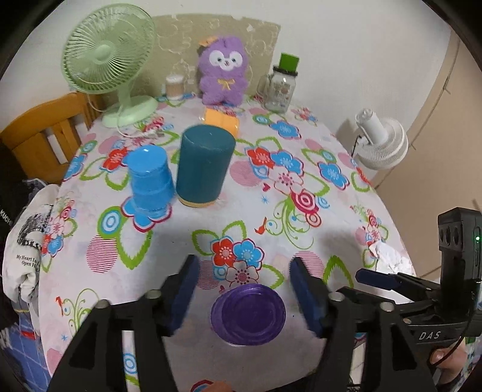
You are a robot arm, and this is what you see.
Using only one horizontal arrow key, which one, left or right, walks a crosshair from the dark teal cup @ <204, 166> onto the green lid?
right
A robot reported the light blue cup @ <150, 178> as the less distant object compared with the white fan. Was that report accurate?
yes
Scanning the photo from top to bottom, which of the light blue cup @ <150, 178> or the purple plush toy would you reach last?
the light blue cup
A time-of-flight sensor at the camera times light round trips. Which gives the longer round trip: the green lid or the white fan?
the white fan
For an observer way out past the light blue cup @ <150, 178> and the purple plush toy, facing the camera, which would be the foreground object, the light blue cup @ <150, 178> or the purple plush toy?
the purple plush toy
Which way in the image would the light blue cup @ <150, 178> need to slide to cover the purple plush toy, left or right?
right
